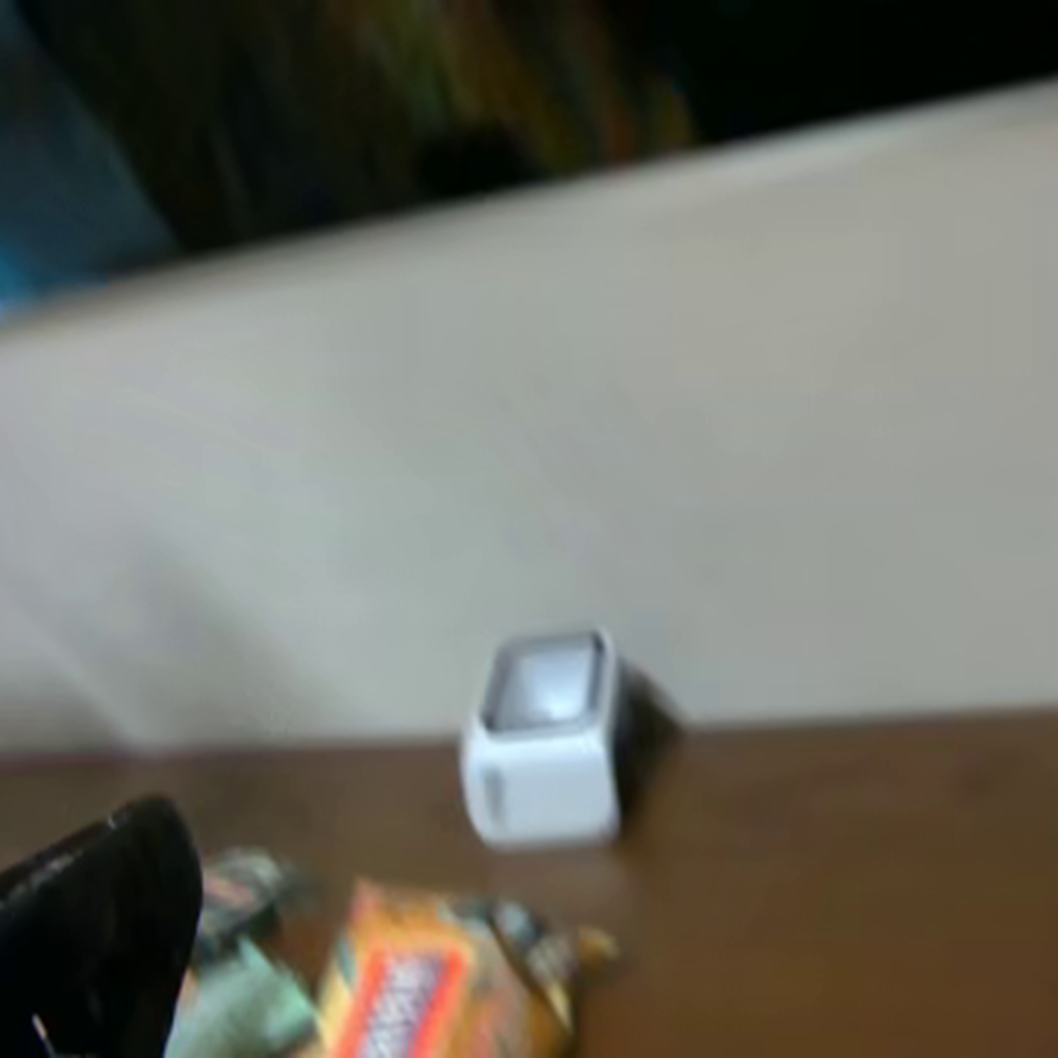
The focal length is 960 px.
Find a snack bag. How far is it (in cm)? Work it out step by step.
Position in the image: (454, 971)
Edge pixels: (330, 967), (572, 999)
Apparent size = sqrt((572 - 330)^2 + (999 - 967)^2) = 244 px
Real size ≈ 10.4 cm
Distance from the camera = focal length * real size / apparent size = 960 * 10.4 / 244 = 40.9 cm
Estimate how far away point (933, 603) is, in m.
0.613
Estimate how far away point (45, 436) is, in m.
0.743
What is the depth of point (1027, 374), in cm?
56.1
